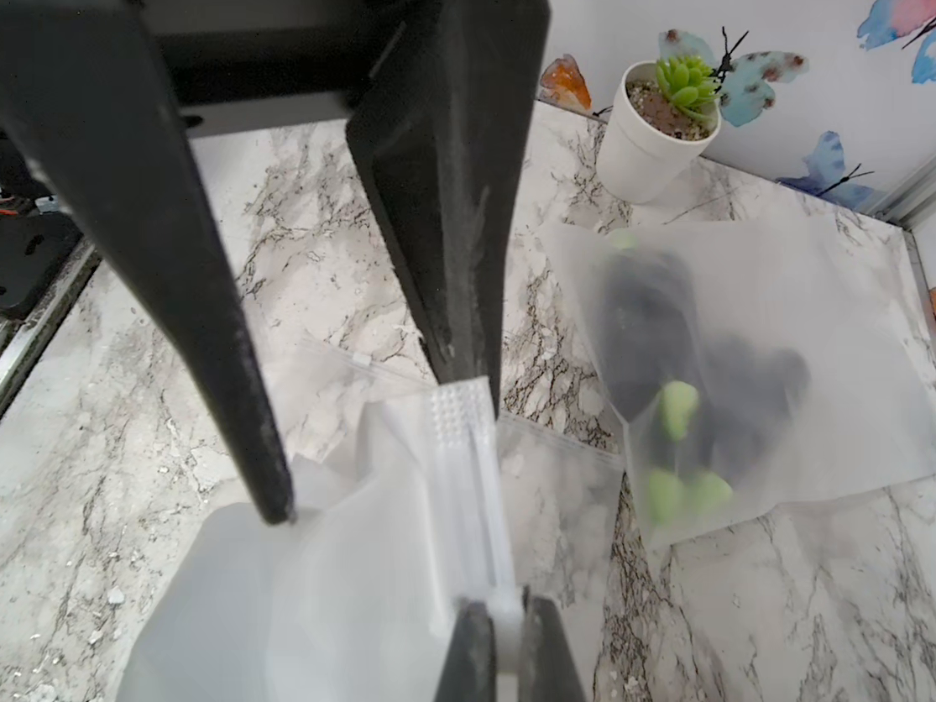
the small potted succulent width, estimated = 3.5 in
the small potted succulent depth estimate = 18.6 in
